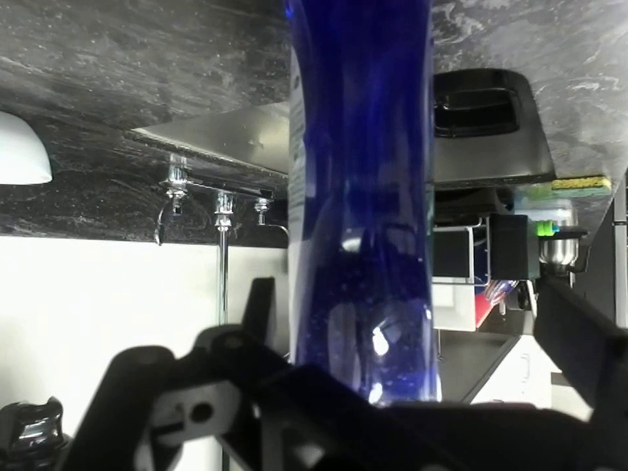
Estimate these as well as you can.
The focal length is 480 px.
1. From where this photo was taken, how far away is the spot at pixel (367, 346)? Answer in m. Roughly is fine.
0.15 meters from the camera.
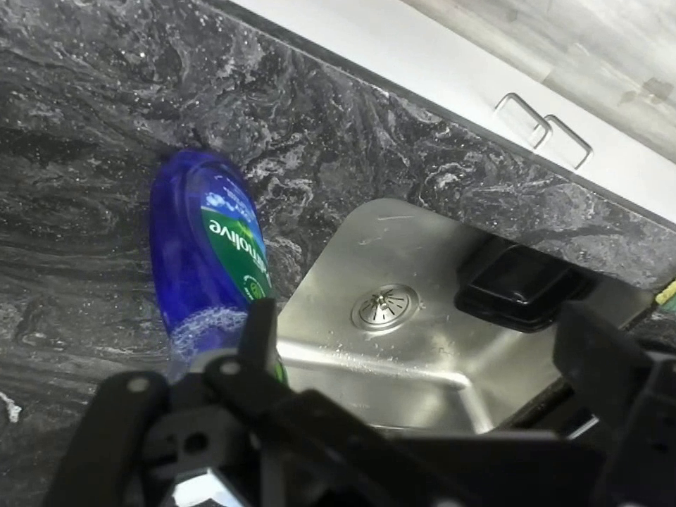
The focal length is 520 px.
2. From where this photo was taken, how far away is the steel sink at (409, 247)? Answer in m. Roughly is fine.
0.76 meters from the camera.
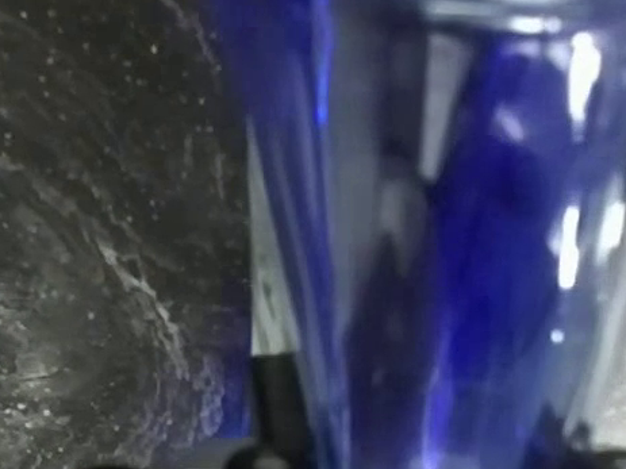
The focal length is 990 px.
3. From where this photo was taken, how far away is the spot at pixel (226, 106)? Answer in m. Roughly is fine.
0.22 meters from the camera.
